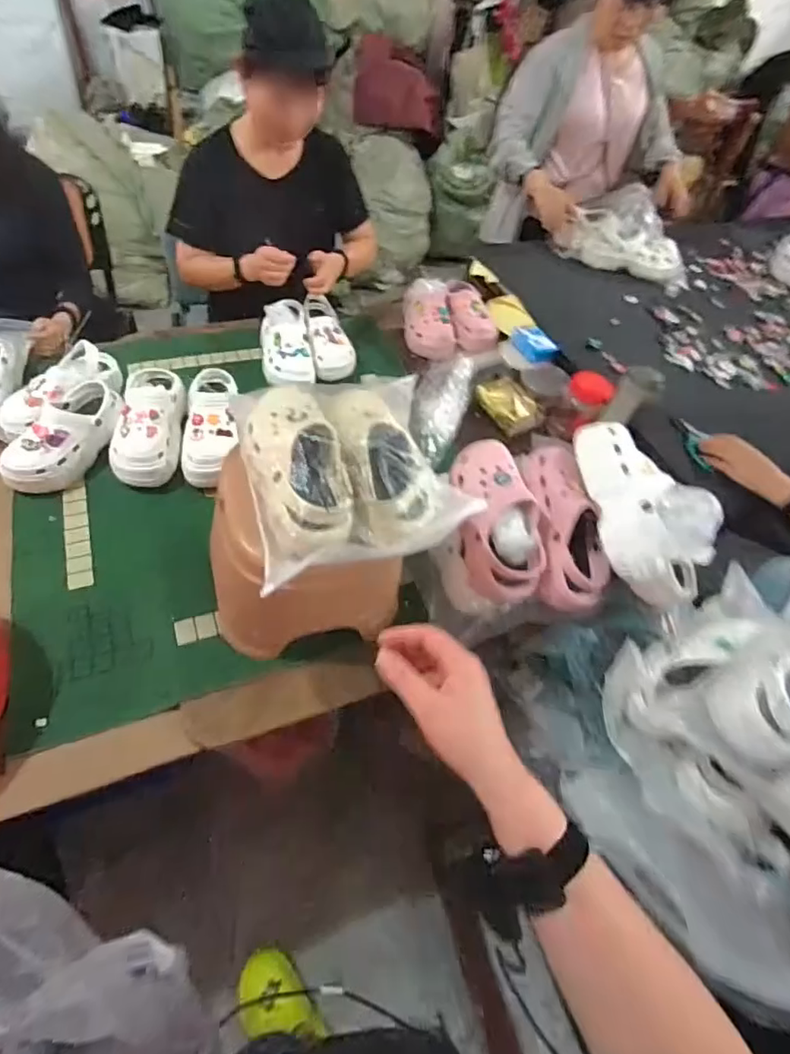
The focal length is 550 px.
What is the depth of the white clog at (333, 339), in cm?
136.0
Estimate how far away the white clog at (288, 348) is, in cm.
130.4
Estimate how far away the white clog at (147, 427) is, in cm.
109.0
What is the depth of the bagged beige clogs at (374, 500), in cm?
75.9
